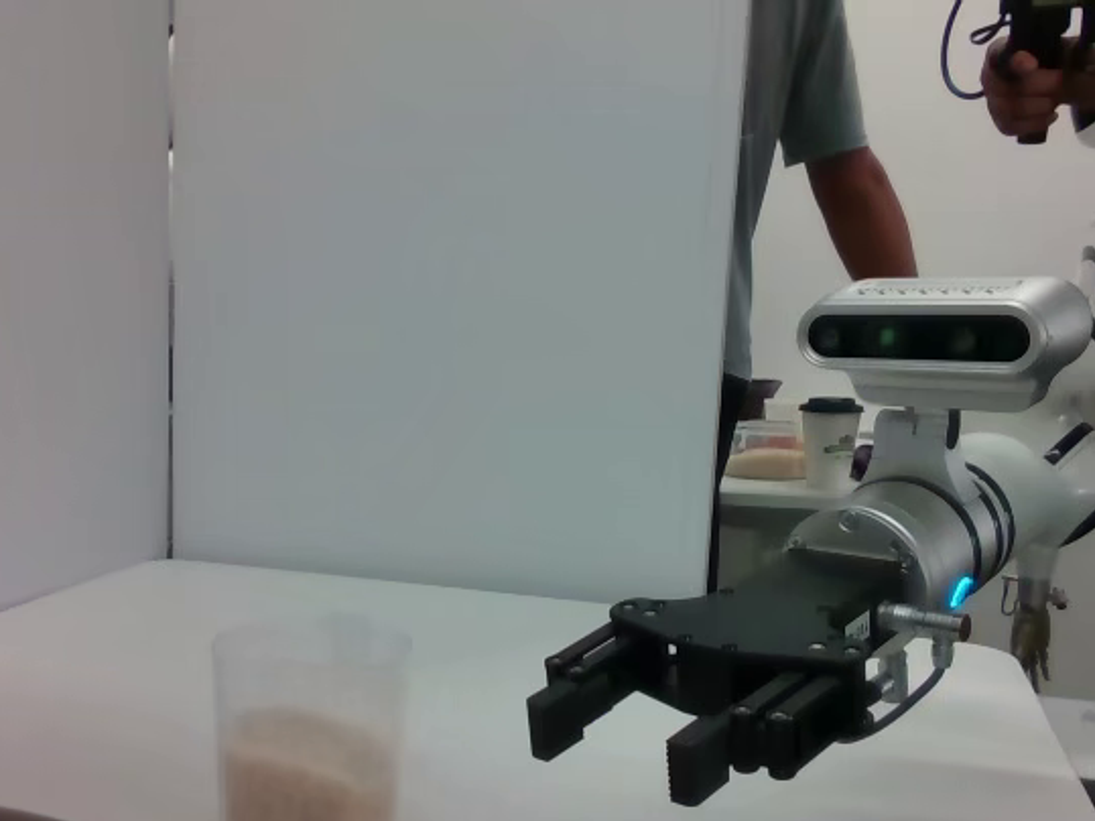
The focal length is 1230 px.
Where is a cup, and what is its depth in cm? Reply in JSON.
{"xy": [309, 691], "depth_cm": 41.3}
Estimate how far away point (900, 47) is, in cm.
201.0
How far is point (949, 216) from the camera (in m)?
2.011
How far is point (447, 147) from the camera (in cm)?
82.0
